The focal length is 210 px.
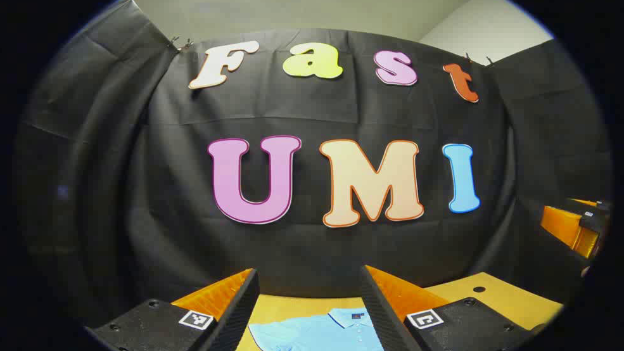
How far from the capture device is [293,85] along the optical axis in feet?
2.320

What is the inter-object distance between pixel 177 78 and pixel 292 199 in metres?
0.906

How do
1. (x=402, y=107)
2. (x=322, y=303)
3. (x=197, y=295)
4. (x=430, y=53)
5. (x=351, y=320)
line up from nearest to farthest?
(x=197, y=295) → (x=351, y=320) → (x=322, y=303) → (x=402, y=107) → (x=430, y=53)

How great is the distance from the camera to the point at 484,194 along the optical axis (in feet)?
1.839

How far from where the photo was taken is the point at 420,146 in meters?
0.620

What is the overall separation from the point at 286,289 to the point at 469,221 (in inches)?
27.80

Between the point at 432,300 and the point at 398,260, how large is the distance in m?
0.582

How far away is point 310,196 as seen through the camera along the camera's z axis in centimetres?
59.2

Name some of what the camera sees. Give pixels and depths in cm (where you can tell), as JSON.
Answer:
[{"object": "wooden table", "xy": [495, 298]}, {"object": "black cloth wall", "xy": [311, 249], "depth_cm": 57.7}]

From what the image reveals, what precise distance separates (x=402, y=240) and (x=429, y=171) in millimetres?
274

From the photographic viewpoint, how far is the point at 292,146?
602 mm

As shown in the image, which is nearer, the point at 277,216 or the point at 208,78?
the point at 277,216

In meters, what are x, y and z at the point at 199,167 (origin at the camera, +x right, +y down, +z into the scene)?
(-0.383, -0.034, 0.617)

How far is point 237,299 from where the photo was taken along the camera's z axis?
0.090 meters

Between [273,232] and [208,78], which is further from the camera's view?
[208,78]

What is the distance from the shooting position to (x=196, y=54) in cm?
80.2

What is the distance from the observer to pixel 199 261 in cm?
57.3

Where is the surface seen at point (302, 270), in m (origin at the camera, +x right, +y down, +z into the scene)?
(-0.030, 0.339, 0.575)
